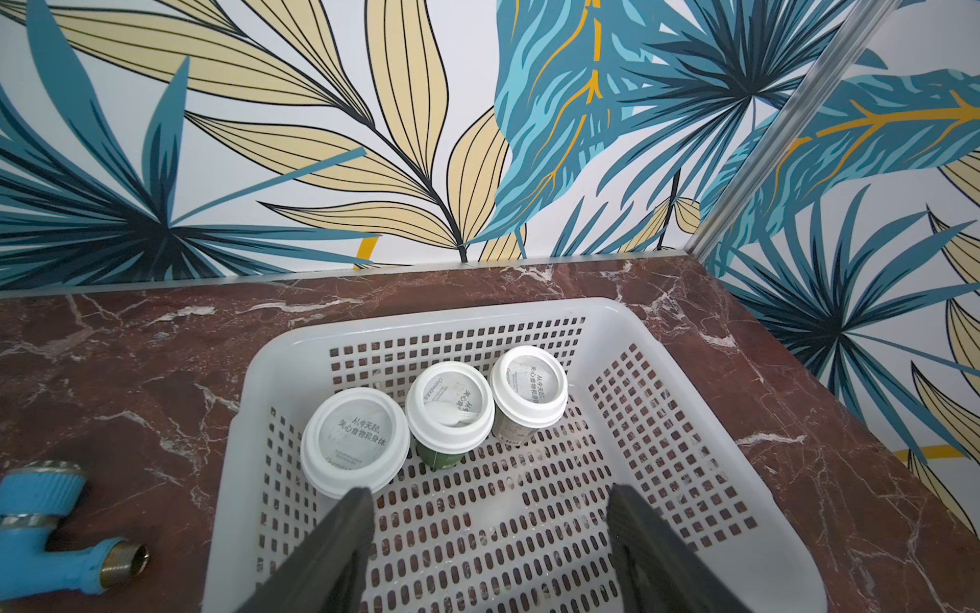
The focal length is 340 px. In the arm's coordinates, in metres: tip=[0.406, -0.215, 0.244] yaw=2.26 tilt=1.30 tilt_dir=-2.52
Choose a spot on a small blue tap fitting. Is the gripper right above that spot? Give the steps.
Small blue tap fitting: at (103, 571)
Going straight down, the gripper lands: below the picture
Gap right in the picture ≈ -0.191 m
Gap up in the picture ≈ 0.015 m
Picture right, in the arm's axes = (cos(yaw), sin(yaw)) = (cos(2.26), sin(2.26)) = (-0.636, 0.772)
Picture up, in the arm's axes = (-sin(yaw), cos(yaw)) = (-0.772, -0.636)
Move = gap right × picture right + gap up × picture up = -0.191 × (-0.636, 0.772) + 0.015 × (-0.772, -0.636) = (0.110, -0.157) m
Target = tip + move = (0.406, -0.215) + (0.110, -0.157) = (0.516, -0.372) m
Distance to move = √(0.110² + (-0.157)²) = 0.192 m
Lined up (within 0.02 m)? 0.192 ≥ 0.02, so no
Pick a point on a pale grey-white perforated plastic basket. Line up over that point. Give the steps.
Pale grey-white perforated plastic basket: at (491, 537)
Going straight down, the gripper lands: below the picture
Gap right in the picture ≈ 0.060 m
Gap up in the picture ≈ 0.052 m
Picture right, in the arm's axes = (cos(yaw), sin(yaw)) = (cos(2.26), sin(2.26)) = (-0.636, 0.772)
Picture up, in the arm's axes = (-sin(yaw), cos(yaw)) = (-0.772, -0.636)
Move = gap right × picture right + gap up × picture up = 0.060 × (-0.636, 0.772) + 0.052 × (-0.772, -0.636) = (-0.078, 0.013) m
Target = tip + move = (0.406, -0.215) + (-0.078, 0.013) = (0.328, -0.202) m
Distance to move = √((-0.078)² + 0.013²) = 0.079 m
Lined up before moving (within 0.02 m)? 0.079 ≥ 0.02, so no
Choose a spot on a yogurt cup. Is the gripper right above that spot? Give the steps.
Yogurt cup: at (529, 381)
Going straight down, the gripper lands: below the picture
Gap right in the picture ≈ 0.074 m
Gap up in the picture ≈ 0.149 m
Picture right, in the arm's axes = (cos(yaw), sin(yaw)) = (cos(2.26), sin(2.26)) = (-0.636, 0.772)
Picture up, in the arm's axes = (-sin(yaw), cos(yaw)) = (-0.772, -0.636)
Move = gap right × picture right + gap up × picture up = 0.074 × (-0.636, 0.772) + 0.149 × (-0.772, -0.636) = (-0.162, -0.038) m
Target = tip + move = (0.406, -0.215) + (-0.162, -0.038) = (0.244, -0.253) m
Distance to move = √((-0.162)² + (-0.038)²) = 0.166 m
Lined up (within 0.02 m)? 0.166 ≥ 0.02, so no
